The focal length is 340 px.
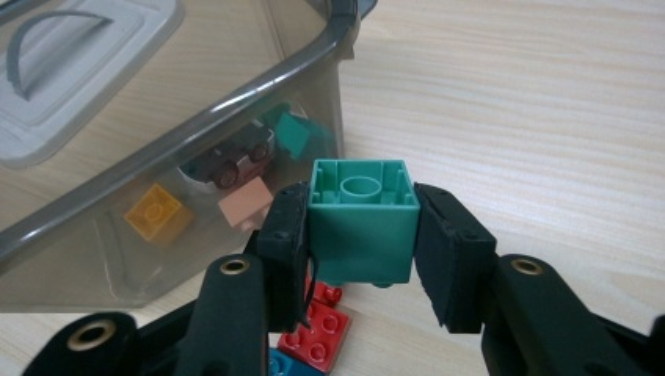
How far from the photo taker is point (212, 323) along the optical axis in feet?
0.179

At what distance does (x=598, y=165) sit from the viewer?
22.2 centimetres

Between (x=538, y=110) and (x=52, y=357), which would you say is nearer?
(x=52, y=357)

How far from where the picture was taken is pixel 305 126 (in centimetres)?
17.3

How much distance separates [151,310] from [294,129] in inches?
6.58

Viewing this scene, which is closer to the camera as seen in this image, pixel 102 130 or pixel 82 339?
pixel 82 339

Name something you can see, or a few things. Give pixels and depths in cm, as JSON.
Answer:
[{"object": "green toy brick", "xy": [361, 220], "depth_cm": 9.0}]

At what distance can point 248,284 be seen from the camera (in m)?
0.065

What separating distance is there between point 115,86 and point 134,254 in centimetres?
24.2

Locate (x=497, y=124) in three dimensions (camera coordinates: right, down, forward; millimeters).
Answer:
(123, -47, 249)

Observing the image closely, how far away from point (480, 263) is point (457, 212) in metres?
0.015

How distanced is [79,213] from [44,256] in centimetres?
4.1

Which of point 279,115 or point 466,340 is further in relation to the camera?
point 466,340

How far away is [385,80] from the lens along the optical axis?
285 mm

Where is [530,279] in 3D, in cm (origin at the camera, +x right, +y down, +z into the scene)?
(3.8, 1.7, 6.5)

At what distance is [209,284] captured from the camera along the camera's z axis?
0.210 feet

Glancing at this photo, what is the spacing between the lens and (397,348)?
0.196 metres

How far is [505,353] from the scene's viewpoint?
2.59 inches
